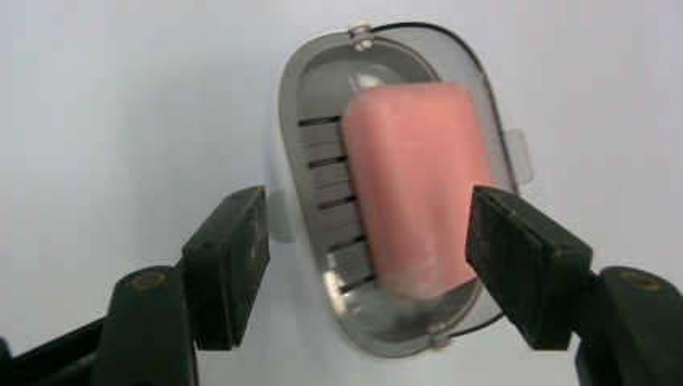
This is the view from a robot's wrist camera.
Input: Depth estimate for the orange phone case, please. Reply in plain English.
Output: I can't see the orange phone case here.
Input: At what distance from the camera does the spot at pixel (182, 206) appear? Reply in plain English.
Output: The spot at pixel (182, 206) has a depth from the camera of 180 mm.
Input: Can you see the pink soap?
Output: Yes
